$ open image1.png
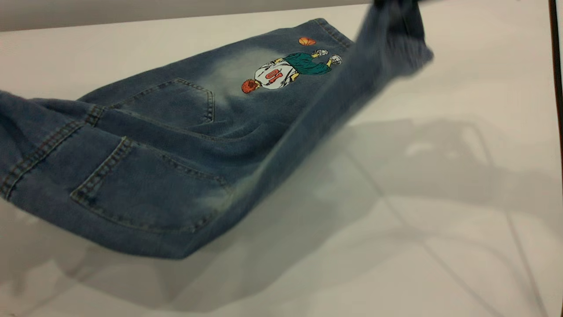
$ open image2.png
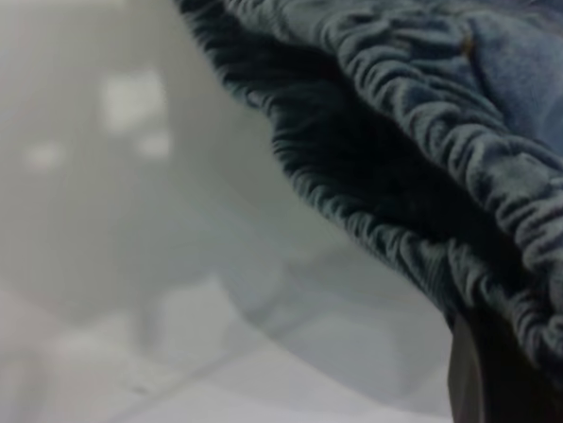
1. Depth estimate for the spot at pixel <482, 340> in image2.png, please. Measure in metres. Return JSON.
{"answer_m": 0.107}
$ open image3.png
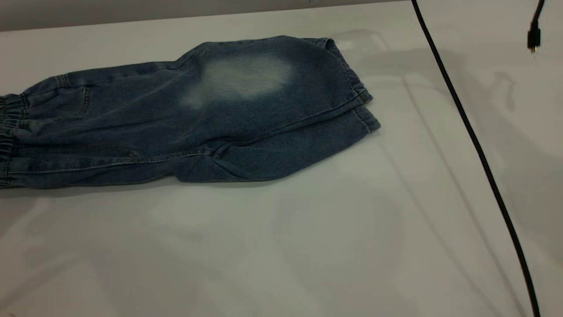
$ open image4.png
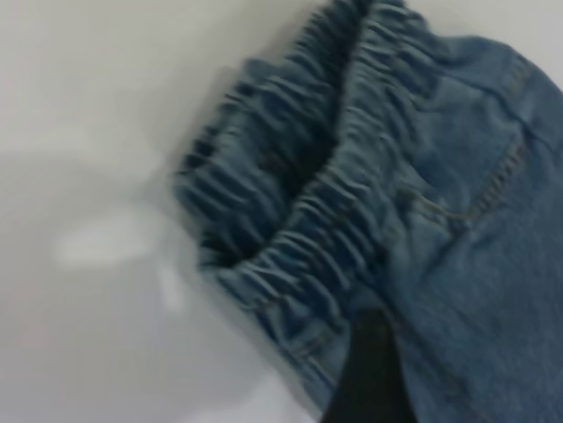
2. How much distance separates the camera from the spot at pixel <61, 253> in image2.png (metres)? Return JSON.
{"answer_m": 0.249}
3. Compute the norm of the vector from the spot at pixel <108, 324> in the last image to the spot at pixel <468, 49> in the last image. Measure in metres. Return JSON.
{"answer_m": 0.213}
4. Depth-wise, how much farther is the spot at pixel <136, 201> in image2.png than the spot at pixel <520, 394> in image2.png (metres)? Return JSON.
{"answer_m": 0.167}
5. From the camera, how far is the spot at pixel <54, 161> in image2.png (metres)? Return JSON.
{"answer_m": 0.242}
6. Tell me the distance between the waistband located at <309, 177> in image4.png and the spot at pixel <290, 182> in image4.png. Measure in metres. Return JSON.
{"answer_m": 0.009}
